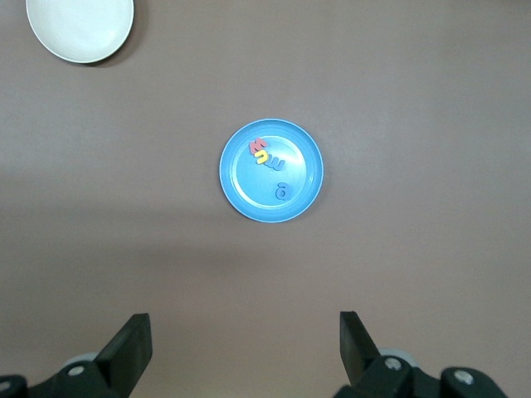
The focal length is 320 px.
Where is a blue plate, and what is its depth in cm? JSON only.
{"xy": [294, 154], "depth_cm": 62.8}
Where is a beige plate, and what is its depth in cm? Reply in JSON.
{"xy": [80, 46], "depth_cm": 60.8}
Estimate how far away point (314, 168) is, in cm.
62.2
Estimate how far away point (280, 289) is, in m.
0.658
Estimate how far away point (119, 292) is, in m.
0.666
